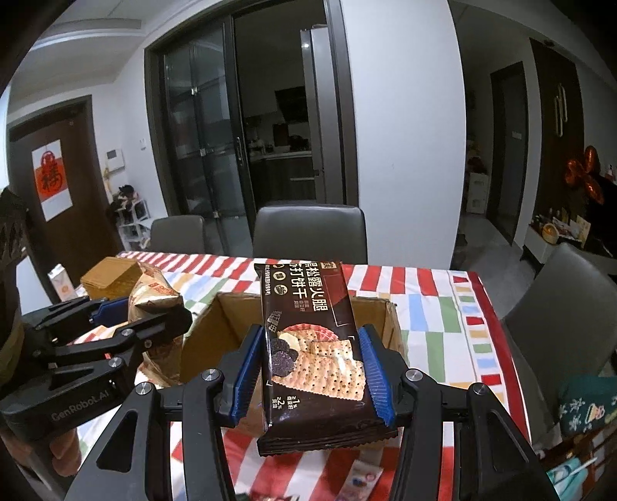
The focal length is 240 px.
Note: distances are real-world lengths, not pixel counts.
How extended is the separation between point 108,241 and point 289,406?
8.100 feet

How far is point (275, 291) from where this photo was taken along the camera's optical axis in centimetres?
13.5

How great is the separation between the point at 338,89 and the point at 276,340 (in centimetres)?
129.3

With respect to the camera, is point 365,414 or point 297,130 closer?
point 365,414

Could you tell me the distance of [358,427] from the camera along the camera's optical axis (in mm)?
82

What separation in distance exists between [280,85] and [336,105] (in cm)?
241.3

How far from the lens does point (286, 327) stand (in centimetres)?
11.6

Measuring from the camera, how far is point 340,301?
0.133m

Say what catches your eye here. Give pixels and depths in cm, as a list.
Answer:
- dark brown cracker pack (312, 347): 10.7 cm
- gold packet (152, 293): 13.0 cm

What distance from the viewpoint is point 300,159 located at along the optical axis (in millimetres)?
3158

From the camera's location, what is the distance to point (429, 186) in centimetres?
112.2

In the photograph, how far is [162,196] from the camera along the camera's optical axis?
1669 millimetres

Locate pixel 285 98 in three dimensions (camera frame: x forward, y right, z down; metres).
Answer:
(2.825, -0.386, -2.441)

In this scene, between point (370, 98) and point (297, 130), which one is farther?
point (297, 130)

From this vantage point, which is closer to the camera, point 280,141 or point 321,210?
point 321,210

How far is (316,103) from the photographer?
1256mm

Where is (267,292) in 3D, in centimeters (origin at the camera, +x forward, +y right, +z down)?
(13.4, -2.6, 1.5)

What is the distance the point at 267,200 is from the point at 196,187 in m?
1.895
